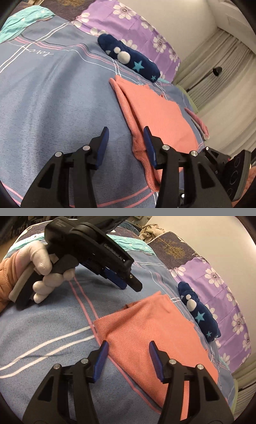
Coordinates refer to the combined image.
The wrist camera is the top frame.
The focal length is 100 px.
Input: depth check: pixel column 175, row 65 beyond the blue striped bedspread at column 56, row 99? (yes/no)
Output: Yes.
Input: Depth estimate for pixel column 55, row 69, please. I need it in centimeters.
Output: 12.4 centimeters.
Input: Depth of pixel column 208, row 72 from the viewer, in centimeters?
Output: 110.1 centimeters.
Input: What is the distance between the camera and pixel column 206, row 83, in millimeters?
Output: 1105 millimeters.
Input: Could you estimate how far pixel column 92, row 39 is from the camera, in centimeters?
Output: 38.4 centimeters.
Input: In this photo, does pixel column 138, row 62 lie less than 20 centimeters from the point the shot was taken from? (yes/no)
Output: No.
